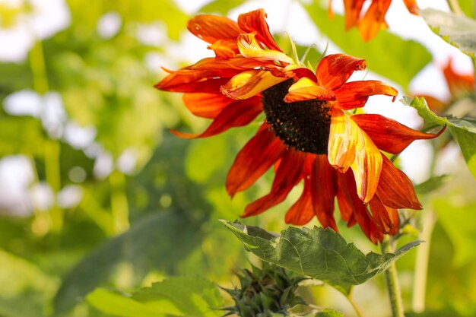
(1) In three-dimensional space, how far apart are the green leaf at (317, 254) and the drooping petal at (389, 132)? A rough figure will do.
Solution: approximately 7 cm
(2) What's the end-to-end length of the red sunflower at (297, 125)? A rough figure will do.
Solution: approximately 15 cm
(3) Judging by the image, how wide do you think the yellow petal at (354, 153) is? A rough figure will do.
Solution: approximately 2 cm
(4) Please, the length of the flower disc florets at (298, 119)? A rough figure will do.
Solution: approximately 4 cm
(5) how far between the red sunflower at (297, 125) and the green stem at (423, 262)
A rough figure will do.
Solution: approximately 27 cm
